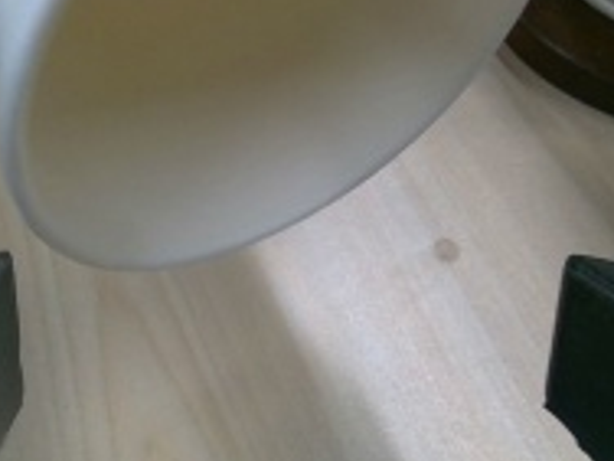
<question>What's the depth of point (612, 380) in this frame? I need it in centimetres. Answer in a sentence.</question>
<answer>Judging by eye, point (612, 380) is 8.9 centimetres from the camera.</answer>
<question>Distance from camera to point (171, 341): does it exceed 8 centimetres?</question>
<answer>yes</answer>
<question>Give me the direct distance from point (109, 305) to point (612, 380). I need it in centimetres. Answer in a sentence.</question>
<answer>The 3D distance between point (109, 305) and point (612, 380) comes to 11.3 centimetres.</answer>
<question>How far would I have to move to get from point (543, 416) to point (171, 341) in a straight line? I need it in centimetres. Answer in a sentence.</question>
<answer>The Euclidean distance from point (543, 416) to point (171, 341) measures 8.2 centimetres.</answer>
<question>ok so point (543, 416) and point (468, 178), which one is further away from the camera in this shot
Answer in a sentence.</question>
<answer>Of point (543, 416) and point (468, 178), the one sitting further away is point (468, 178).</answer>
